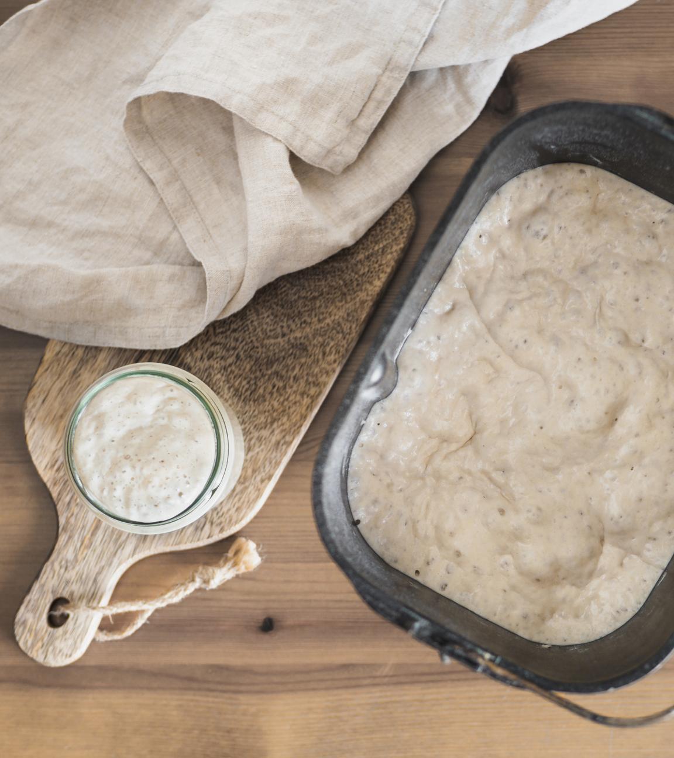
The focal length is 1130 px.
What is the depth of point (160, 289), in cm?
55.3
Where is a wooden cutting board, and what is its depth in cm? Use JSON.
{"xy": [246, 376], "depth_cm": 57.2}
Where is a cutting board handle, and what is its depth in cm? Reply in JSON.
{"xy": [72, 588], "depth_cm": 57.5}
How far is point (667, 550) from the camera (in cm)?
54.0
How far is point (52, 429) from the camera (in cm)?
57.5
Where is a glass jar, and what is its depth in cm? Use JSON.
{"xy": [220, 461], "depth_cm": 53.5}
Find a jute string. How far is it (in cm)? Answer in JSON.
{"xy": [176, 594], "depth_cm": 57.4}
